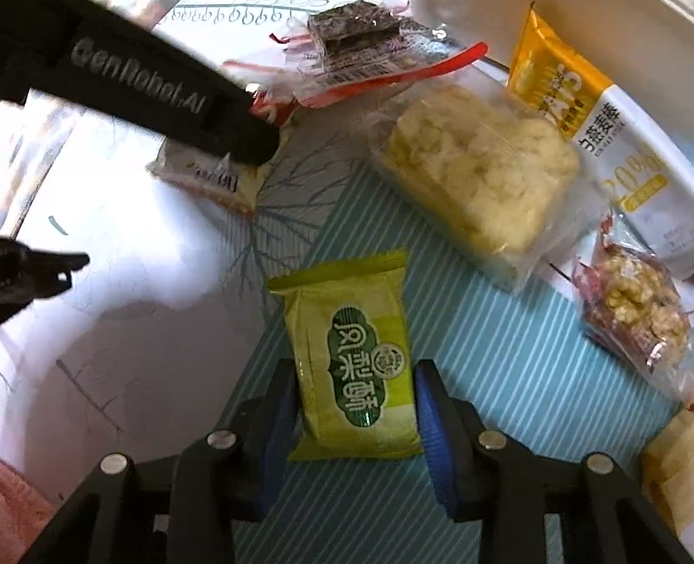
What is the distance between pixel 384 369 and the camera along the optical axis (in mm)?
115

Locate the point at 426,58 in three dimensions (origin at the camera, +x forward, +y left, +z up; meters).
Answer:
(0.144, -0.035, 0.101)

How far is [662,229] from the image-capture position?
10.4cm

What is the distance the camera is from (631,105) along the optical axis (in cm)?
9.1

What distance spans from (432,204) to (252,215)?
7.9 cm

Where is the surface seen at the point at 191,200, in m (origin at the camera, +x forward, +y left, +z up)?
(0.165, 0.075, 0.039)

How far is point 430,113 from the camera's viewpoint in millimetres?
130

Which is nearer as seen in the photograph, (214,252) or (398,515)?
(398,515)

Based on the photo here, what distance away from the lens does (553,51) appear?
9.8 centimetres

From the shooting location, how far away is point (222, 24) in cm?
19.6

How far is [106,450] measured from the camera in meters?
0.14

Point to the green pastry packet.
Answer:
(352, 358)

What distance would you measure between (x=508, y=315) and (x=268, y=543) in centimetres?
13.7

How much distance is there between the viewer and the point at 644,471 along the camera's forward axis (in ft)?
0.35

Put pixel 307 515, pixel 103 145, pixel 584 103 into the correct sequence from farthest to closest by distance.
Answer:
pixel 103 145 → pixel 307 515 → pixel 584 103

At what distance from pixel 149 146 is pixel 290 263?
0.12 m

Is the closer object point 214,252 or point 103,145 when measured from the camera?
point 214,252
